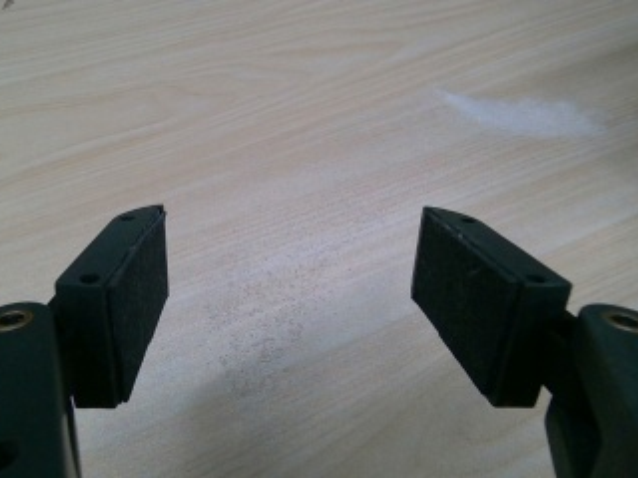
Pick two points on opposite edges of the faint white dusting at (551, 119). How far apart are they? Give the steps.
Actual size ≈ 5.9 cm
Edges: (461, 112), (601, 123)
Size in the image = sqrt((601 - 461)^2 + (123 - 112)^2) = 140 px
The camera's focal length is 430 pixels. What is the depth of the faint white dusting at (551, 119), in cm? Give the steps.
Distance = focal length * actual size / size in the image = 430 * 5.9 / 140 = 18.1 cm
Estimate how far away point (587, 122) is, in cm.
18.7
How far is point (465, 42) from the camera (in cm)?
22.6
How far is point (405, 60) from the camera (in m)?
0.217
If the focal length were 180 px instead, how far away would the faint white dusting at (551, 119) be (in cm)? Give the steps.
Distance = focal length * actual size / size in the image = 180 * 5.9 / 140 = 7.6 cm
